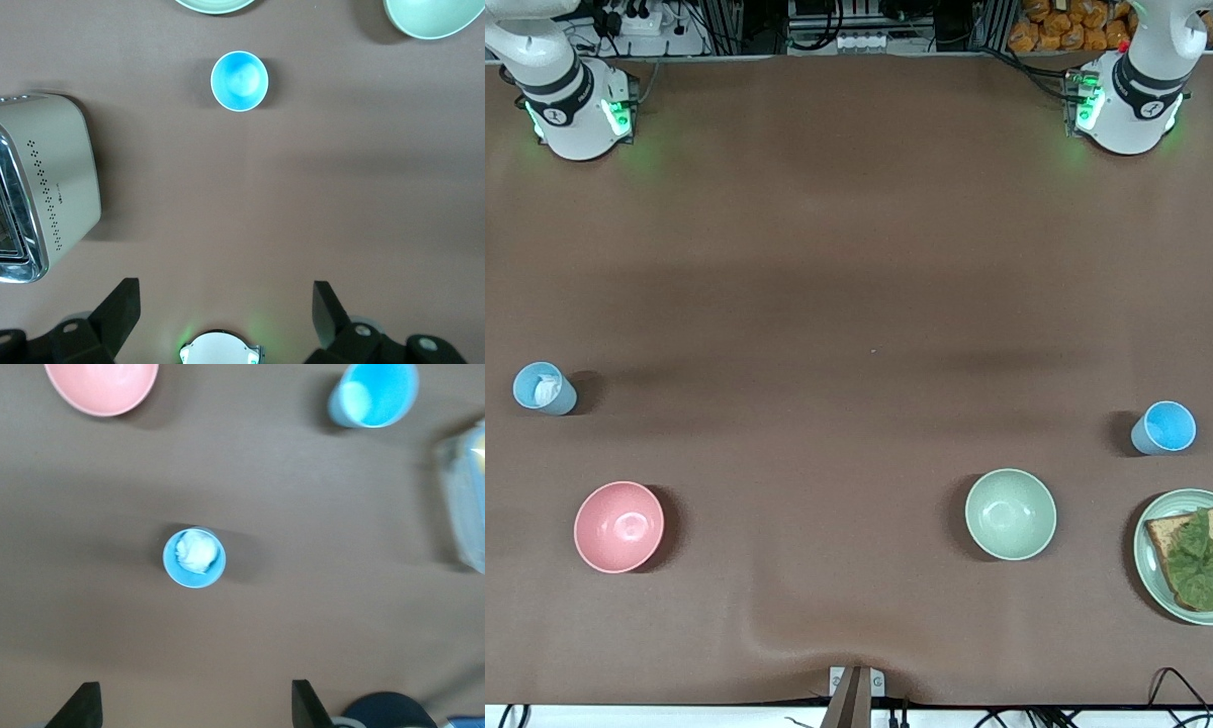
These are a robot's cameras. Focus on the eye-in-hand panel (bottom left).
If the hand keeps moving straight where it points, how far until the fingertips are level with the pink bowl at (x=102, y=385) in centimetres? Return JSON.
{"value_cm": 28.6}

Align with the pink bowl at (x=102, y=385): left or right? Return JSON.
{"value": "left"}

Based on the wrist camera, what up or down move of the end effector aligns it with the pink bowl at (x=102, y=385) in centimetres? Return JSON. Count down as positive.
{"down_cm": -26.3}

